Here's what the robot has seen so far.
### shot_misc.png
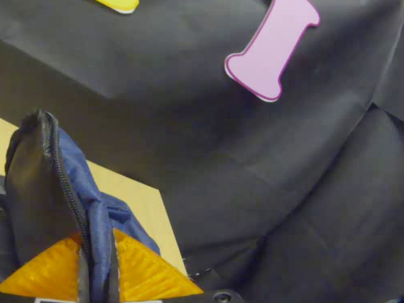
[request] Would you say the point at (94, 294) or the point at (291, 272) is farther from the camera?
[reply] point at (291, 272)
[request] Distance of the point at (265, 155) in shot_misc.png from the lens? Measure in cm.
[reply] 67.4
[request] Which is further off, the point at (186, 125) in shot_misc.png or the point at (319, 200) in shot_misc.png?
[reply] point at (319, 200) in shot_misc.png
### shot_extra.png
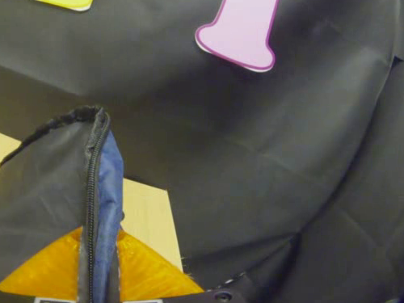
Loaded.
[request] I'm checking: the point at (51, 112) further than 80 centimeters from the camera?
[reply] no
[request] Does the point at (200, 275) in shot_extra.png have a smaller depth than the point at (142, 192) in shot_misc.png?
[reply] no
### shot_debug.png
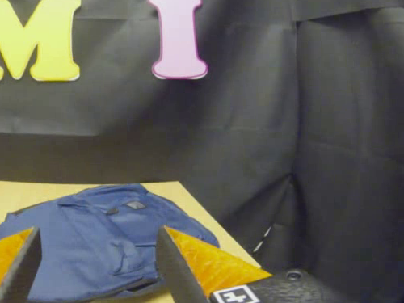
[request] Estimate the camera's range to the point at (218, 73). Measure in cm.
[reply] 76.8
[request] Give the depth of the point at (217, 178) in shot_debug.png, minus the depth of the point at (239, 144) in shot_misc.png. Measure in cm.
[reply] 22.1
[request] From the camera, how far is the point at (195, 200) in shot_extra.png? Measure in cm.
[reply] 62.6
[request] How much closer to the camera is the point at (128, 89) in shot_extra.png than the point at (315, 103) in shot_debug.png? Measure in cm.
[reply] 30.8
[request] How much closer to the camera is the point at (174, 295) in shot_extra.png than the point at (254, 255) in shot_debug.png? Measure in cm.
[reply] 90.3
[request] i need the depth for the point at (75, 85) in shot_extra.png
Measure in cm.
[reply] 45.1
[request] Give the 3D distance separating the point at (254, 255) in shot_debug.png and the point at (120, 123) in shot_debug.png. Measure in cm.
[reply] 77.5
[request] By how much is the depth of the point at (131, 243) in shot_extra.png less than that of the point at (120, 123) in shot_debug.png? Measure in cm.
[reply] 58.2
